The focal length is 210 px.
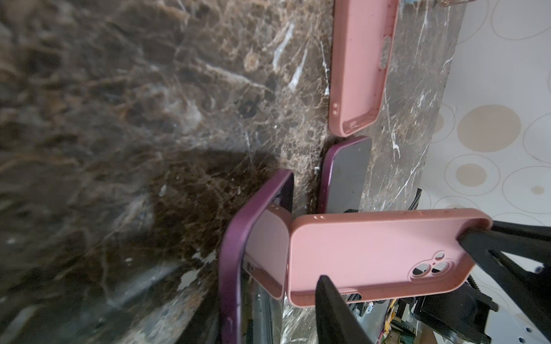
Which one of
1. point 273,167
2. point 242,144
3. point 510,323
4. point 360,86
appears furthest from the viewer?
point 510,323

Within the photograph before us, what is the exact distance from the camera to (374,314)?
0.537m

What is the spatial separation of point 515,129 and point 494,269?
51.0 centimetres

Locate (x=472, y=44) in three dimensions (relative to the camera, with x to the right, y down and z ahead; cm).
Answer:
(44.6, -27.0, 47.6)

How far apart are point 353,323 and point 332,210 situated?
10.9 cm

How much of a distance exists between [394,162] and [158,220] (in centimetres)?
32.8

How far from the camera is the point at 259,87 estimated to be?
9.7 cm

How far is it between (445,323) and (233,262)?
41.7 cm

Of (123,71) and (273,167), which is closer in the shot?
(123,71)

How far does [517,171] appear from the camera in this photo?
1.590 ft

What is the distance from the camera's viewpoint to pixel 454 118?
533 mm

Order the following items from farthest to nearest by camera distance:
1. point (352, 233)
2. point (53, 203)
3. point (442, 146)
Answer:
point (442, 146) > point (352, 233) > point (53, 203)

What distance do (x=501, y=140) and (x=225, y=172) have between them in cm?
67.4

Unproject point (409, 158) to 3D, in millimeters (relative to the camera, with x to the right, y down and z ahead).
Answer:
(248, -23, 389)

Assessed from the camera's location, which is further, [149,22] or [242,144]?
[242,144]

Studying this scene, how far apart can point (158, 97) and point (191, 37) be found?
23 mm

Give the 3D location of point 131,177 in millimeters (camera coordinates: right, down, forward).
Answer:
(-48, 2, 69)

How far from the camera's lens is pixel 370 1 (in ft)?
0.479

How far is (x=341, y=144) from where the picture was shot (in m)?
0.157

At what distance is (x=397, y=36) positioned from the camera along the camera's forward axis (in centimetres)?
20.4

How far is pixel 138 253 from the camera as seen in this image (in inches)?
3.05

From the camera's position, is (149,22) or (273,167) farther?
(273,167)

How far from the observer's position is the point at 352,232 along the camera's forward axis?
142 millimetres
